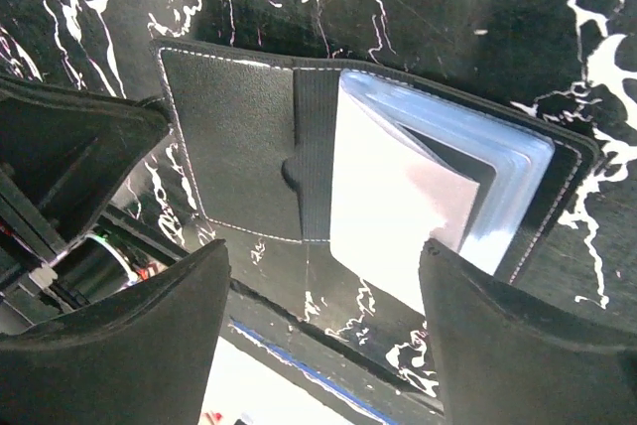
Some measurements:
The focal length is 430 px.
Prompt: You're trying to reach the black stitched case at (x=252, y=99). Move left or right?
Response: left

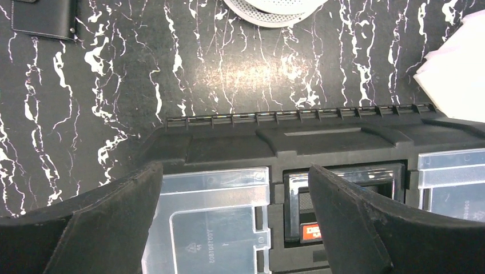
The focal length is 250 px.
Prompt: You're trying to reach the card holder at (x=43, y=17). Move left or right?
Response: left

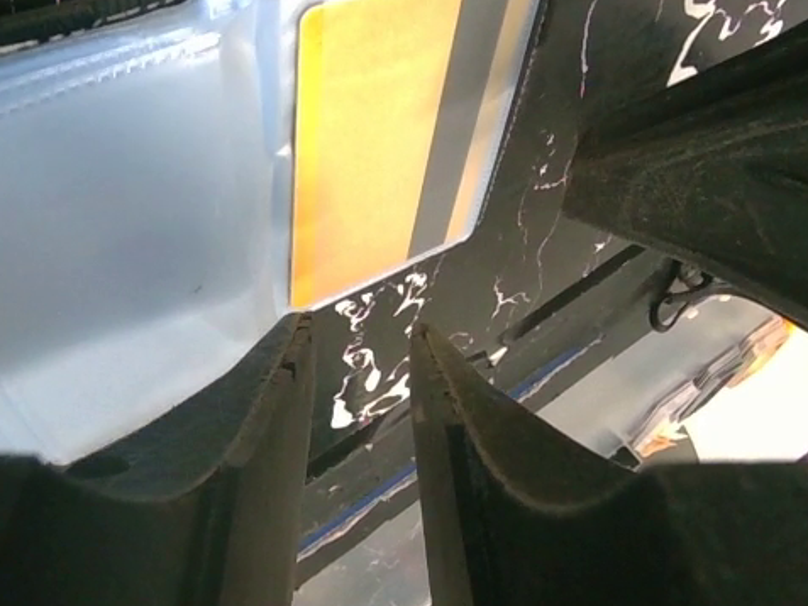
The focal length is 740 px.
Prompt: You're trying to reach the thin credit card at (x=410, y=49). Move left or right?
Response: right

